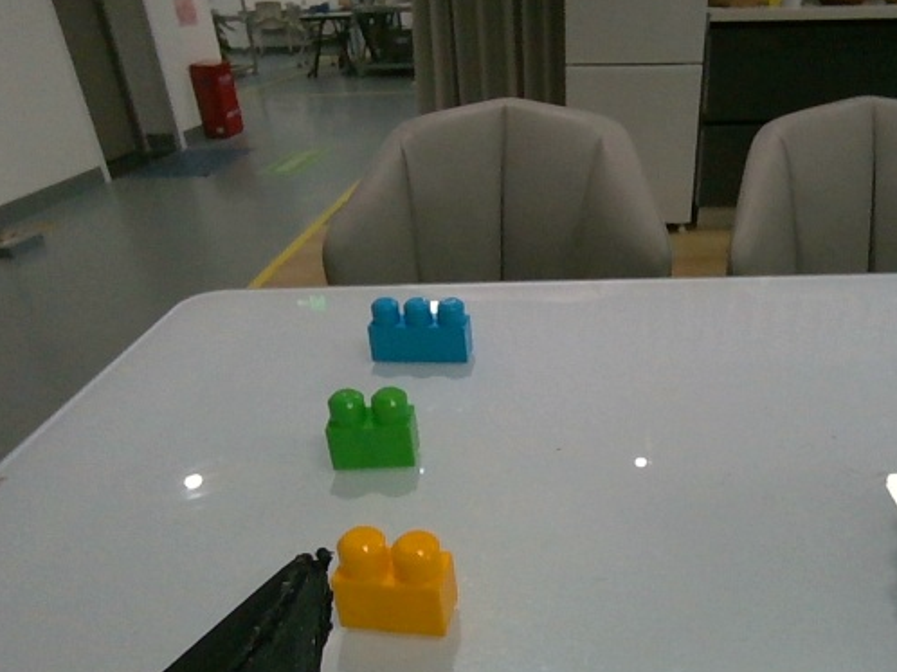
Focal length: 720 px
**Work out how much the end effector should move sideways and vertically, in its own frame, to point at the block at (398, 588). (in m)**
left: 0.084 meters; down: 0.221 meters

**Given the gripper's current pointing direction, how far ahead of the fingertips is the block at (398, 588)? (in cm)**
20.9 centimeters

